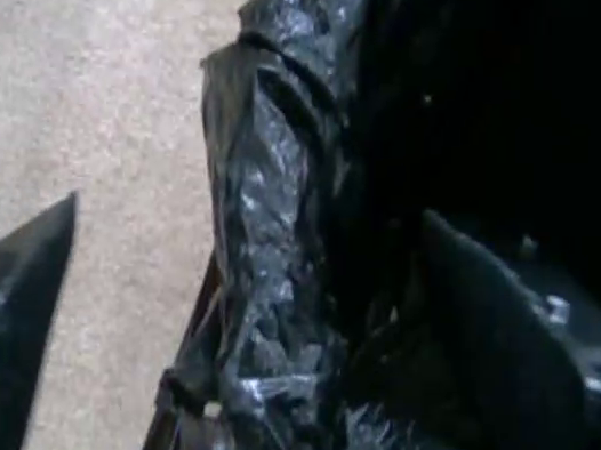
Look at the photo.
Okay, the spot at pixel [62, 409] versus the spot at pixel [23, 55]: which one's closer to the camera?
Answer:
the spot at pixel [62, 409]
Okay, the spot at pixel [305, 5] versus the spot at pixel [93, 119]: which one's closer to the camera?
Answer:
the spot at pixel [305, 5]
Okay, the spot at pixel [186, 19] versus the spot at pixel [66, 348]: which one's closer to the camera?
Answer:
the spot at pixel [66, 348]
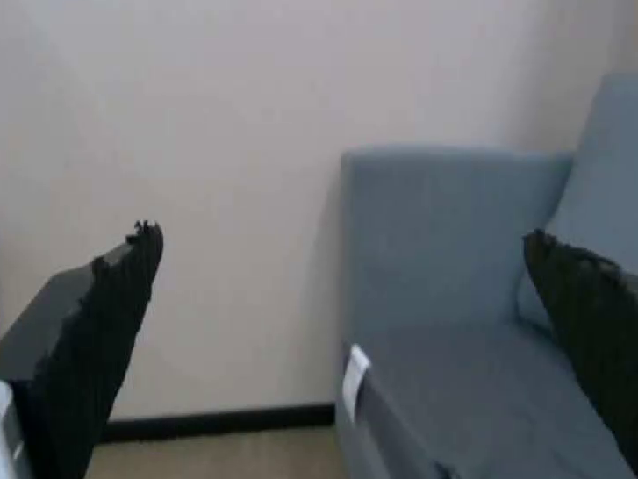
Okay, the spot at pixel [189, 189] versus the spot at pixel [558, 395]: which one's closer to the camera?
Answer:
the spot at pixel [558, 395]
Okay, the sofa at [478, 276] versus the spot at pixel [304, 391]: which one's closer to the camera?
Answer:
the sofa at [478, 276]
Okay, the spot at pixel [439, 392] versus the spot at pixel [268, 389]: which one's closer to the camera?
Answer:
the spot at pixel [439, 392]
